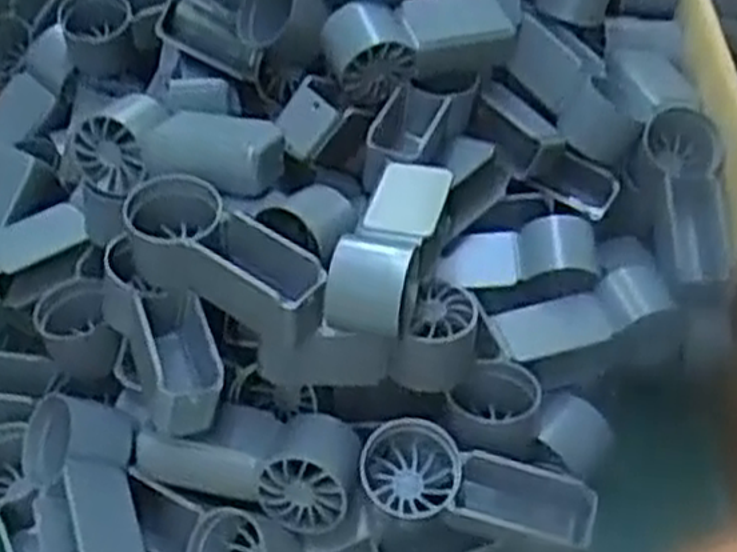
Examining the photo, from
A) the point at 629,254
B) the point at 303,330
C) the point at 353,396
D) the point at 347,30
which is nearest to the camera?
the point at 303,330

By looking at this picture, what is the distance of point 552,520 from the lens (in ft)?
1.459

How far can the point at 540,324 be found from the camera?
0.475 meters

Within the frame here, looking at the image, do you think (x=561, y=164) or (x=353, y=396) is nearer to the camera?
(x=353, y=396)

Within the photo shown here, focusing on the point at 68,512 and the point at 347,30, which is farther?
the point at 347,30

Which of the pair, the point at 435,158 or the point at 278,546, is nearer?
the point at 278,546

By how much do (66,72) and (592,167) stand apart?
0.314m

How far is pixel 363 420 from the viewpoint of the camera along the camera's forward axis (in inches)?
18.27

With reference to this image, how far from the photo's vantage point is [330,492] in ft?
1.366

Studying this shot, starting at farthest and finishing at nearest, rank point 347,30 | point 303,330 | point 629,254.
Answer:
1. point 629,254
2. point 347,30
3. point 303,330

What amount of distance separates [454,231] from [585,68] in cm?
12.8

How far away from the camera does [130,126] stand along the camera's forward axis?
0.457m

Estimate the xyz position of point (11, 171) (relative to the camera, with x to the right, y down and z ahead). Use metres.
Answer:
(-0.194, -0.057, 0.558)

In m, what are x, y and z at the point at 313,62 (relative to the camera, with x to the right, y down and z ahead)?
(-0.029, -0.111, 0.535)

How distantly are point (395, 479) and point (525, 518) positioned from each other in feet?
0.190

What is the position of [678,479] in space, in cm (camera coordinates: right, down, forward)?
(17.4, 11.4, 58.6)

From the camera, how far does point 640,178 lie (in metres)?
0.552

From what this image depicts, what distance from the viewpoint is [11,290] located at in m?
0.509

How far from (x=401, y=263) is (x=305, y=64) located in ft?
0.591

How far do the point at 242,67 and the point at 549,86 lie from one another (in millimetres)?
164

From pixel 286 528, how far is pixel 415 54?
0.229 meters

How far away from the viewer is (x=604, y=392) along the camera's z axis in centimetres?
50.3

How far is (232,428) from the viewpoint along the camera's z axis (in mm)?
440
